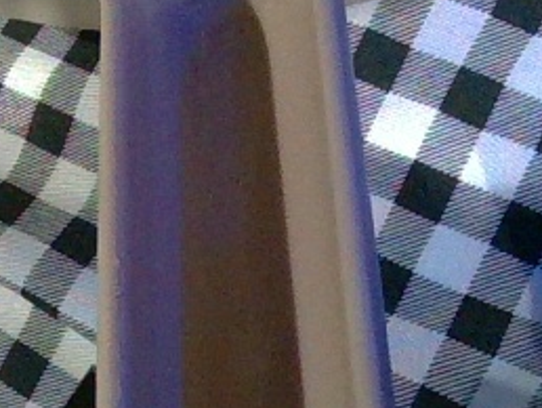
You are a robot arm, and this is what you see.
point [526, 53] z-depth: 17.0cm
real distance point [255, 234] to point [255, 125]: 1.4cm
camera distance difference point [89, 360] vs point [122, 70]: 8.3cm
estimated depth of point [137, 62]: 9.9cm
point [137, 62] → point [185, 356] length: 3.5cm
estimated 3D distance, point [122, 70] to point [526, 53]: 10.1cm
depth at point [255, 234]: 9.9cm
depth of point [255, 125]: 10.4cm
